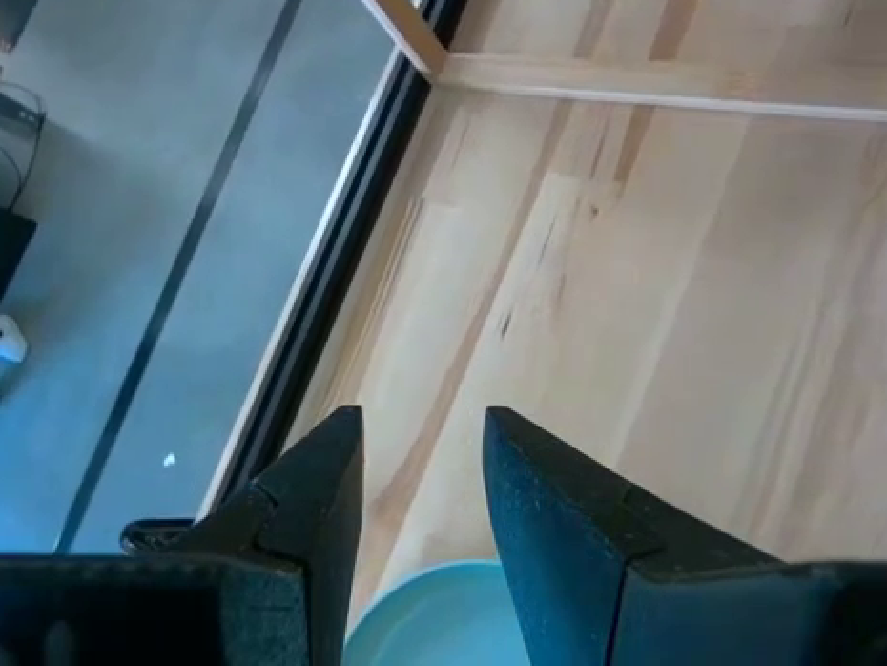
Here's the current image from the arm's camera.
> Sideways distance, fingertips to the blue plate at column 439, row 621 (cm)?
2 cm right
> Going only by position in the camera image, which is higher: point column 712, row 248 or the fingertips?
point column 712, row 248
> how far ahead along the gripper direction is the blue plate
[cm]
around 14 cm
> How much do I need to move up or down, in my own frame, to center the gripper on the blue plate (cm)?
18 cm down
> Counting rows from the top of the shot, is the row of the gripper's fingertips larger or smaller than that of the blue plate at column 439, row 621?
smaller
